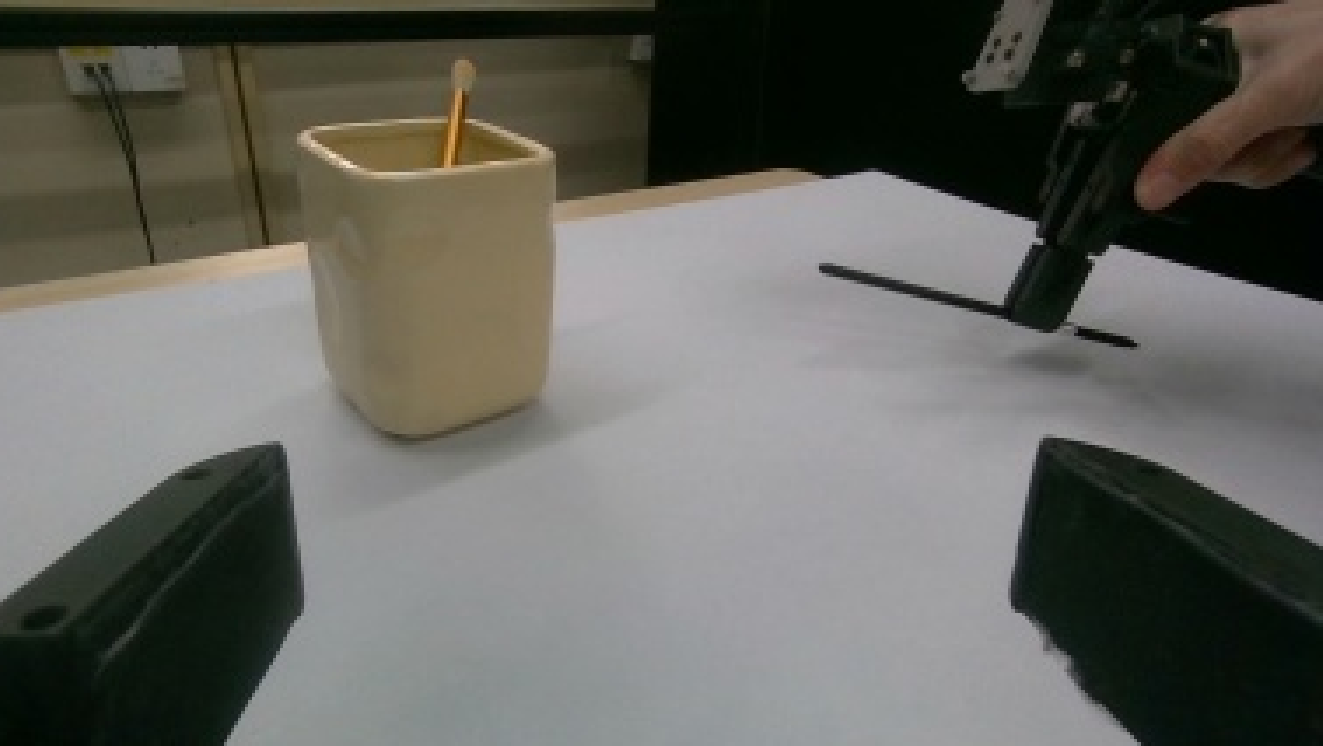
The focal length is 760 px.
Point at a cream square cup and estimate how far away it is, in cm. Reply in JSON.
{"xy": [428, 236], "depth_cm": 26.3}
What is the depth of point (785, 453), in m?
0.32
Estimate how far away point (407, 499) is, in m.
0.28
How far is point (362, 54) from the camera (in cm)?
144.7
